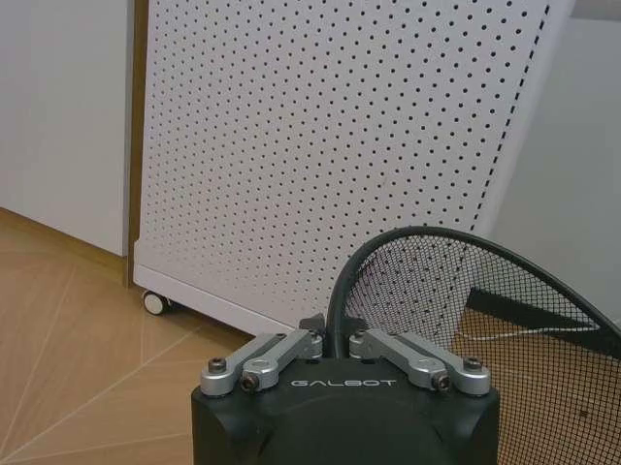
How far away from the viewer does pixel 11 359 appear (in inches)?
22.14

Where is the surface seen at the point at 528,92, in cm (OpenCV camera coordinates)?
(23.4, -15.7, 41.3)

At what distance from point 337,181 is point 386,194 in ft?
0.22

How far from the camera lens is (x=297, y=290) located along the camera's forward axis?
57.7cm

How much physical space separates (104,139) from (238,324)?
0.42 m

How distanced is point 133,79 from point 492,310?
3.134 feet

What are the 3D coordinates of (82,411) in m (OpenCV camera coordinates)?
(-0.305, 0.232, 0.503)

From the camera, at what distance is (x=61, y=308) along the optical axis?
69.5cm

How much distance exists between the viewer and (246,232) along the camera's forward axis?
588mm

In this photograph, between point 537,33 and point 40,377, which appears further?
point 40,377

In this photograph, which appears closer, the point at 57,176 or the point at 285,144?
the point at 285,144

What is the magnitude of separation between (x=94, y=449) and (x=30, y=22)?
0.75 m

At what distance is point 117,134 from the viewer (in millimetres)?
689

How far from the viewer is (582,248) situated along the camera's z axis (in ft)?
2.88

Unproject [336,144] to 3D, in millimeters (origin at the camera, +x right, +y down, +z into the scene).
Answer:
(31, -120, 499)

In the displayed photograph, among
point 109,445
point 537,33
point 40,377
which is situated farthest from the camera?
point 40,377

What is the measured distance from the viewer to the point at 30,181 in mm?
817

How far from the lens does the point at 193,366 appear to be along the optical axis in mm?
621

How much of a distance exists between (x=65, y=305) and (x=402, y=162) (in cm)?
65.5

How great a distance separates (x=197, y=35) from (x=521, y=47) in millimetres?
419

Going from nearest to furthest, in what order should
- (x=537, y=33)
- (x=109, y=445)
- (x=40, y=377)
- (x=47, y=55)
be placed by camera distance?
(x=537, y=33)
(x=109, y=445)
(x=40, y=377)
(x=47, y=55)

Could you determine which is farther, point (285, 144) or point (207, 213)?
point (207, 213)

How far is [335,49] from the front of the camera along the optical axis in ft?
1.54
